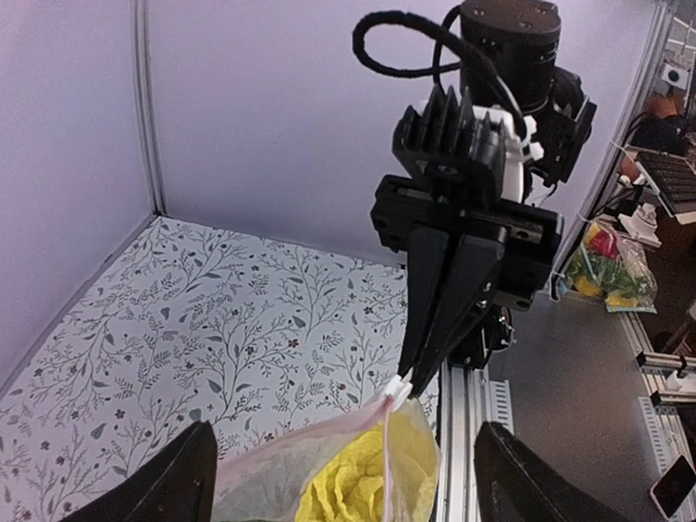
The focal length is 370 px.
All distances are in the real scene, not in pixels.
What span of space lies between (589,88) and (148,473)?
0.78 metres

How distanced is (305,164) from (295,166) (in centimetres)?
2.4

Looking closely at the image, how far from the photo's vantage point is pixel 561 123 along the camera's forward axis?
0.23 m

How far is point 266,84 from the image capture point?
2.229 feet

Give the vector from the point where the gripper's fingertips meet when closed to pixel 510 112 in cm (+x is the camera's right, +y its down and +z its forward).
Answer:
(5.8, -10.2, 2.1)

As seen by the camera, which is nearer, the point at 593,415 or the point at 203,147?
the point at 593,415

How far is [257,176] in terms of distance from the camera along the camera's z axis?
0.82 meters

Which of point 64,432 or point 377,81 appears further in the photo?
point 377,81

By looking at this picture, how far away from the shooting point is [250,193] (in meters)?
0.85

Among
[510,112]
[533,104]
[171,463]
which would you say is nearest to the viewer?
[171,463]

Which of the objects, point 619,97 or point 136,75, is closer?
point 619,97

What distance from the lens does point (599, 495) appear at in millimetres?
417

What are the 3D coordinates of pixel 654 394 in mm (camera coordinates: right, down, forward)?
(662, 295, 564)

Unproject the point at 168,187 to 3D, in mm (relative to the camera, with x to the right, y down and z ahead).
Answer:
(-459, -179, 881)

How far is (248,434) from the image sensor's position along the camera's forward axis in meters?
0.48

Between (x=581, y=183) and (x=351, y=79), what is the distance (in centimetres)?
51.7

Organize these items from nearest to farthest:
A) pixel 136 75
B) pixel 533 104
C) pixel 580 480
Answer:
pixel 533 104 → pixel 580 480 → pixel 136 75

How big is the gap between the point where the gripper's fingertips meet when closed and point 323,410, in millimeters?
473

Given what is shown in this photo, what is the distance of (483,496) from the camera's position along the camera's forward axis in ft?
0.27

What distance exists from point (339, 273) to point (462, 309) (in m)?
0.62

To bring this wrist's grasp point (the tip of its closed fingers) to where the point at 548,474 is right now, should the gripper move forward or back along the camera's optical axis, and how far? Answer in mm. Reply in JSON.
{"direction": "back", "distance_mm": 31}

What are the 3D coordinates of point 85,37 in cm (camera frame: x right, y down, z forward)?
(-48.6, -41.0, 49.4)

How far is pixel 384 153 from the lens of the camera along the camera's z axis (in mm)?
728

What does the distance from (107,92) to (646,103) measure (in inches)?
42.68

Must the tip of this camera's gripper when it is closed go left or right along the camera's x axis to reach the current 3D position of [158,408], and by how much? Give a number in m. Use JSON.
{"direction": "left", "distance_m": 0.283}

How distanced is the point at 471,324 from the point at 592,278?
759mm

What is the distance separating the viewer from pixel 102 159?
2.156ft
